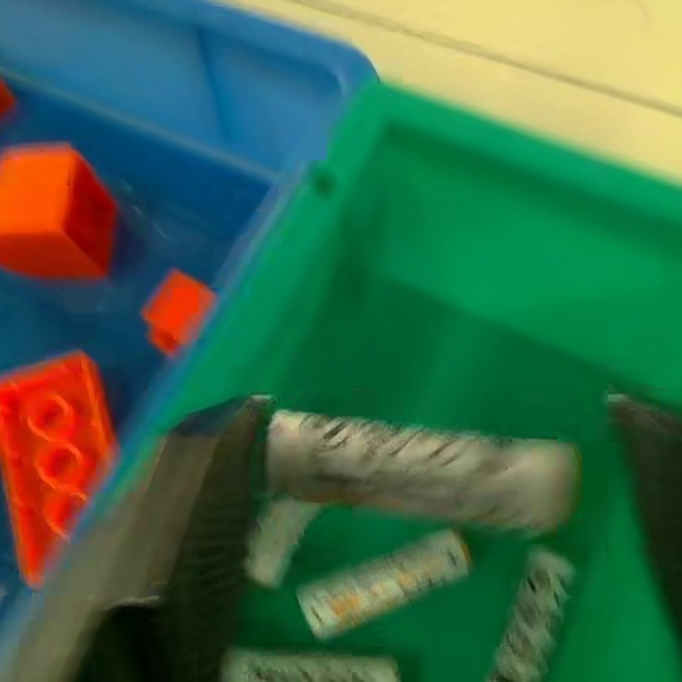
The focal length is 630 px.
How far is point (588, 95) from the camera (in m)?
0.260
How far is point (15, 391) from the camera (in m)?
0.193
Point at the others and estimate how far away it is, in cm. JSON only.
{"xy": [385, 586], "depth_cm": 18.0}
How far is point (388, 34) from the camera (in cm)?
26.6
